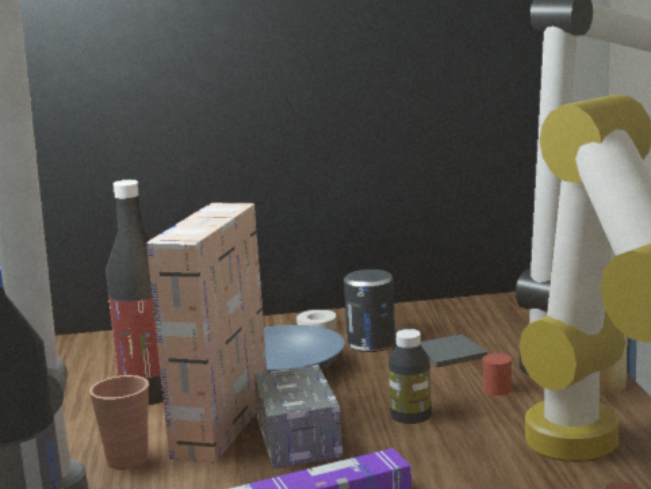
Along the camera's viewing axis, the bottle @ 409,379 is 4.3 ft out.
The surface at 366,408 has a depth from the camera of 4.5 ft.
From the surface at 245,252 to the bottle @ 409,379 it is 0.9 ft.
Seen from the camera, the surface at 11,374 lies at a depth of 3.2 ft.
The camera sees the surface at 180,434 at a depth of 4.2 ft.
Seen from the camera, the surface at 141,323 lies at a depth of 4.6 ft.
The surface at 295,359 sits 5.1 ft from the camera.
